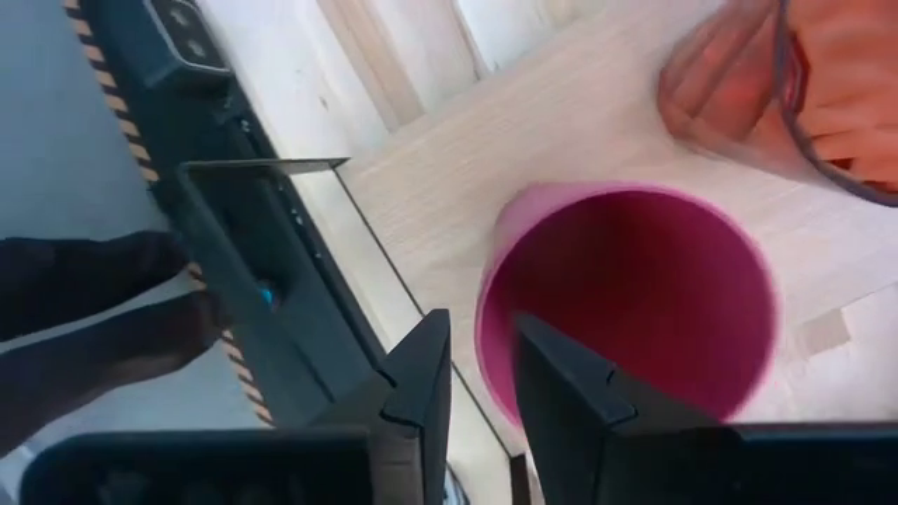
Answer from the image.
Operator: From the camera, how far is the orange-red cup at (786, 84)?
a: 202 mm
b: 69 mm
c: 345 mm
d: 118 mm
Robot: d
Operator: the move, not forward, that aims the claw at the orange-red cup at (786, 84)?
a: left: 78 mm and up: 55 mm
b: left: 78 mm and down: 55 mm
c: right: 78 mm and down: 55 mm
d: right: 78 mm and up: 55 mm
Robot: d
